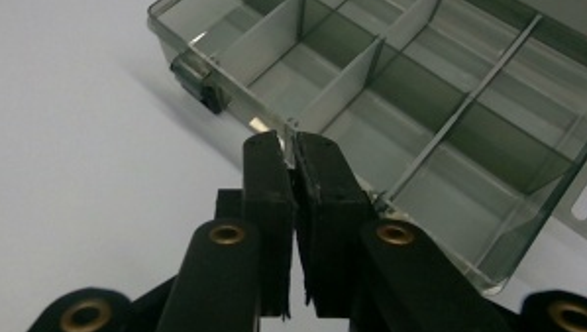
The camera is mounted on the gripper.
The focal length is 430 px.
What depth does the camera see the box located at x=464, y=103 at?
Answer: 190 mm
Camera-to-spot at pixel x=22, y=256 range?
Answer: 192 mm
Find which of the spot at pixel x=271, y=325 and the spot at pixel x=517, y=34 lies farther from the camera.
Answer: The spot at pixel x=517, y=34
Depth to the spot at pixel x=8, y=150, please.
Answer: 213 mm
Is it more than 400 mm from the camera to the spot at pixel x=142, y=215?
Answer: No
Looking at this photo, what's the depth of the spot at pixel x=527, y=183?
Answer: 207 mm
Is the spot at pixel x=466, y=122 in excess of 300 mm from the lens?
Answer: No
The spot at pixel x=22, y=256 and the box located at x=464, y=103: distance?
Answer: 213 mm
